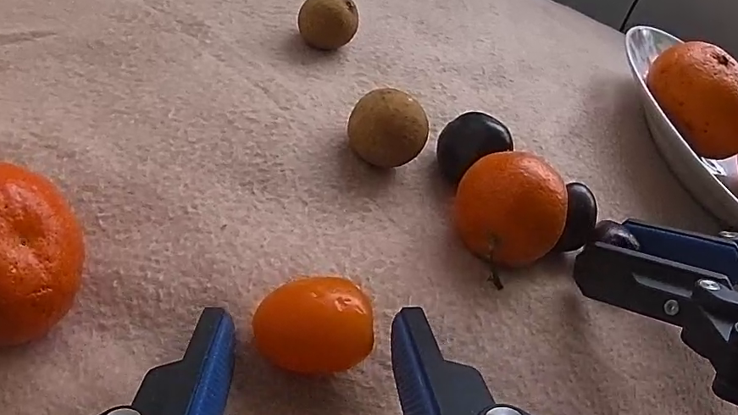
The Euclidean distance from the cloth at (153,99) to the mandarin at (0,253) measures 4 inches.
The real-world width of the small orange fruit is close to 1 inch.
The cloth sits 7 inches from the camera.
